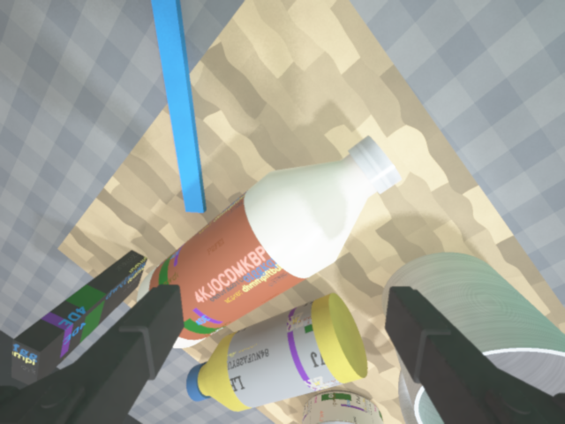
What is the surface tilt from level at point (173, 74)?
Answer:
0°
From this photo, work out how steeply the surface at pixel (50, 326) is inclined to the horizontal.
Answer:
90°
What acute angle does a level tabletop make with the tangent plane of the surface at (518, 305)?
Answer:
90°
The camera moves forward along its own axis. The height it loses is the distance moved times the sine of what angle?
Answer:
66°
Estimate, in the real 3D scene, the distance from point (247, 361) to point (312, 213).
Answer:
13.8 cm
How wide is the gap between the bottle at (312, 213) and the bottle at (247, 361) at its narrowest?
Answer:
2.2 cm
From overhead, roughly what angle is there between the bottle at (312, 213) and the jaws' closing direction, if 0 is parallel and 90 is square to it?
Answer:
41°
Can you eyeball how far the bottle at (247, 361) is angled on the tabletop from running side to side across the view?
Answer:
33°
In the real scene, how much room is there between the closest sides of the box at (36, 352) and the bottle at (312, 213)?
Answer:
2.6 cm
